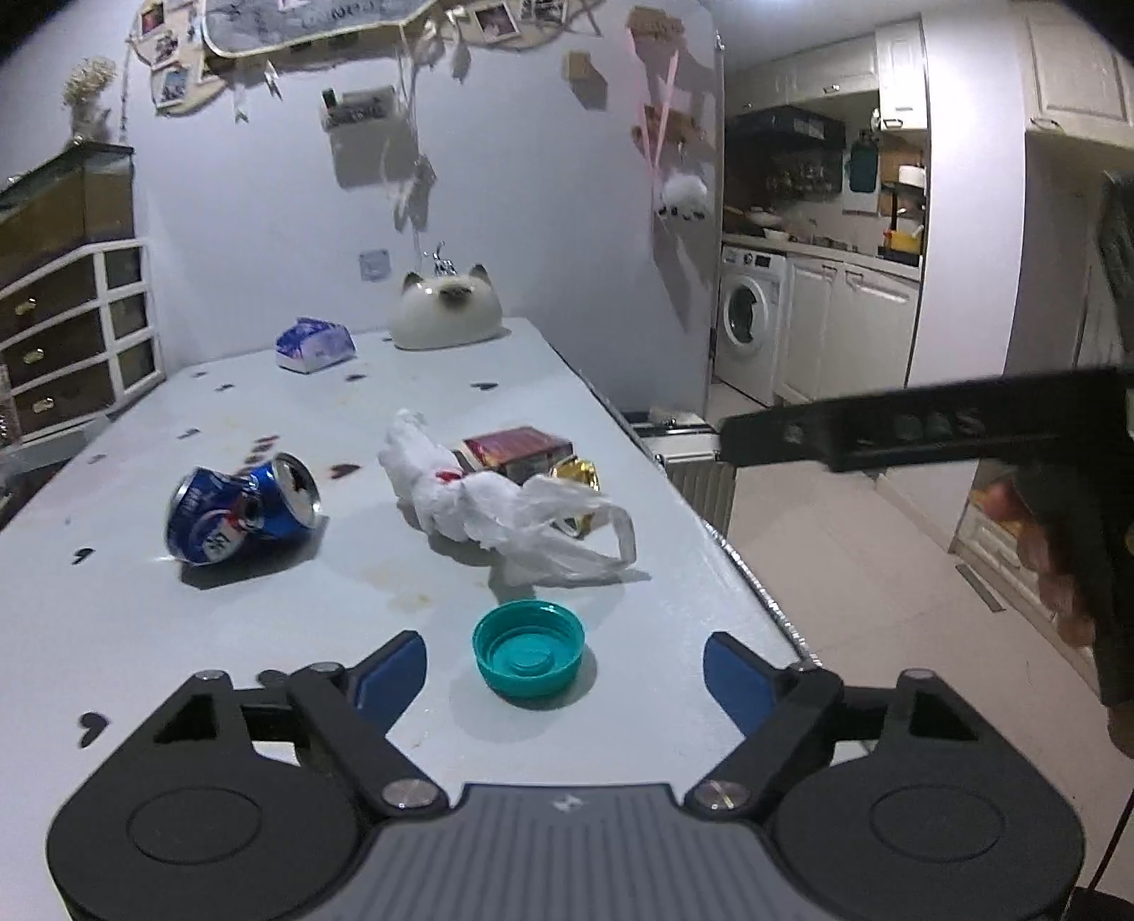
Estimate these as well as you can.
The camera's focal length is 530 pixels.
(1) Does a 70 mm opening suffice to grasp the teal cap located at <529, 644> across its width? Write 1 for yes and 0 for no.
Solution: 1
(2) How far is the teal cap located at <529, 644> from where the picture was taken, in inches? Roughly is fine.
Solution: 9 in
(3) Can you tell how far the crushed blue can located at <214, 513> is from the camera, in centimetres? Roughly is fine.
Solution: 27 cm
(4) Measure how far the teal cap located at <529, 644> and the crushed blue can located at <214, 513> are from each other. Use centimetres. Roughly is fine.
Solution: 21 cm
